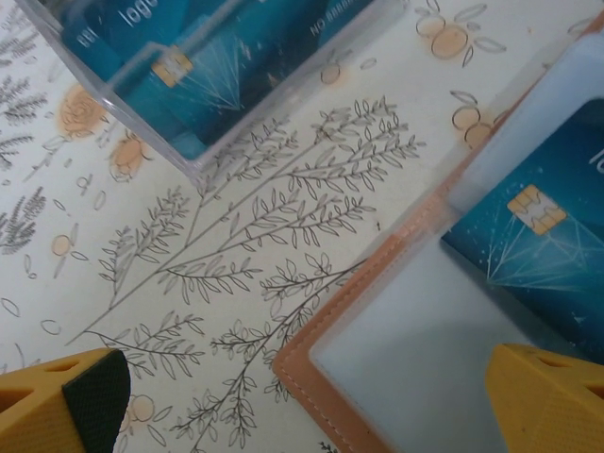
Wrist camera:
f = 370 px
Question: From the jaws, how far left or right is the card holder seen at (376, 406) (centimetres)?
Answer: right 2.2 centimetres

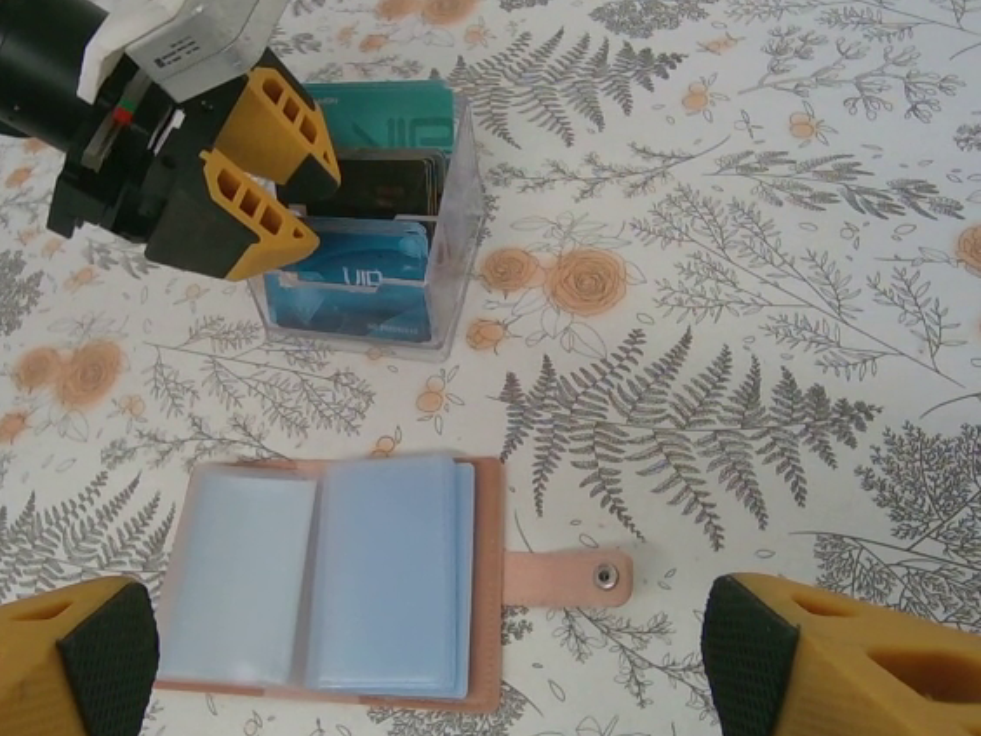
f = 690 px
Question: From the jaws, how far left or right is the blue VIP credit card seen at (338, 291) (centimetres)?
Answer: left 4.5 centimetres

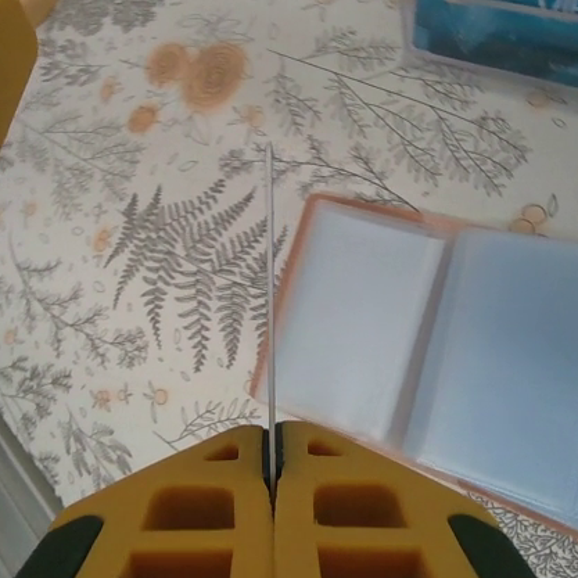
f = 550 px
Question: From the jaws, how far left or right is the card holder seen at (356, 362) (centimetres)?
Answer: right 3.7 centimetres

